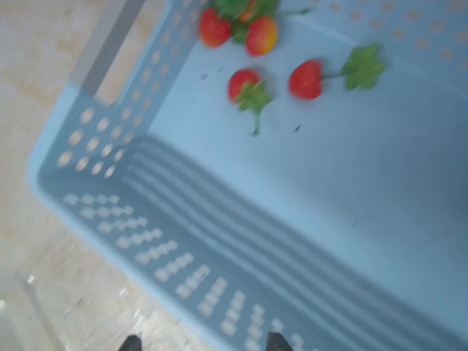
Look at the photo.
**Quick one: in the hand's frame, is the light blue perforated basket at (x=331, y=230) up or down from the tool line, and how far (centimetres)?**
down by 2.7 cm

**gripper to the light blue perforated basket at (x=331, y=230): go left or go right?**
right

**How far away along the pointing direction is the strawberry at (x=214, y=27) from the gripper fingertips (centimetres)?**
17.0 cm

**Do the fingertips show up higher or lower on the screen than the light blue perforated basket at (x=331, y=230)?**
lower

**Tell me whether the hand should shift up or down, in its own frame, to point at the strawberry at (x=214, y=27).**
up

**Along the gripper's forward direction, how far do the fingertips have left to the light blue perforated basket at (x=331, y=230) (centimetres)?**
9.5 cm

